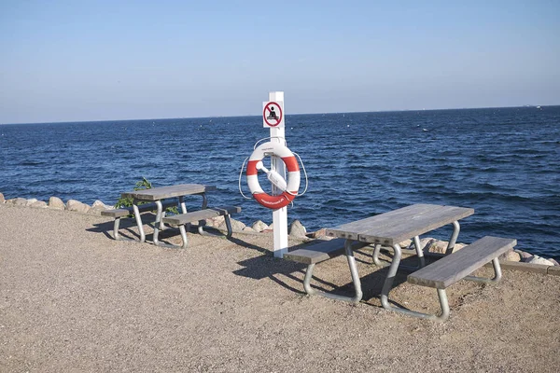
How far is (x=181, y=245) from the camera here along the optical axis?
6.86 meters

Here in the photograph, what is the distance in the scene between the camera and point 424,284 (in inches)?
157

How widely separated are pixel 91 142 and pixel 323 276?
5840 centimetres

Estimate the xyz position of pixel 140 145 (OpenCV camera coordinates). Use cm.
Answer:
(-1305, -389, 5191)

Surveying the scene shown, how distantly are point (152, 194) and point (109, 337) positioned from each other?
2886mm

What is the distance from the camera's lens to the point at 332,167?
2702cm

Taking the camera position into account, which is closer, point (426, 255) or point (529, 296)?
point (529, 296)

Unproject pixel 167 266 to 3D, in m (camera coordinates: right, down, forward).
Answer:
(-1.24, 0.88, 6.13)

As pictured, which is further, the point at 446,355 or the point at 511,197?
the point at 511,197

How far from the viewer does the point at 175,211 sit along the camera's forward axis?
985 cm

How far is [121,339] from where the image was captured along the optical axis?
13.8 ft

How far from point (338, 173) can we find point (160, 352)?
2082cm

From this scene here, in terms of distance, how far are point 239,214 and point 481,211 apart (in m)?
6.84

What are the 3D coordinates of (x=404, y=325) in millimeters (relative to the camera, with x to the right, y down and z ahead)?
(952, 1066, 4238)

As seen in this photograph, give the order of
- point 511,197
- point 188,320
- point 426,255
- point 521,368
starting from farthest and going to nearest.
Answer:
point 511,197 → point 426,255 → point 188,320 → point 521,368

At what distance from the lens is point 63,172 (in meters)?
28.9

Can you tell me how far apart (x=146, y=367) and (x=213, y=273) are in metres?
2.04

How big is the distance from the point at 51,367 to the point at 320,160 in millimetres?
26832

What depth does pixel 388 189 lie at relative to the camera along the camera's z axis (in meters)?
20.1

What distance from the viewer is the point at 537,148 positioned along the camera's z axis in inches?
1264

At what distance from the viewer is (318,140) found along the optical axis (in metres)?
49.2

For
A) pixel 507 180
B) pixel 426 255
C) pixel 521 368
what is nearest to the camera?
pixel 521 368
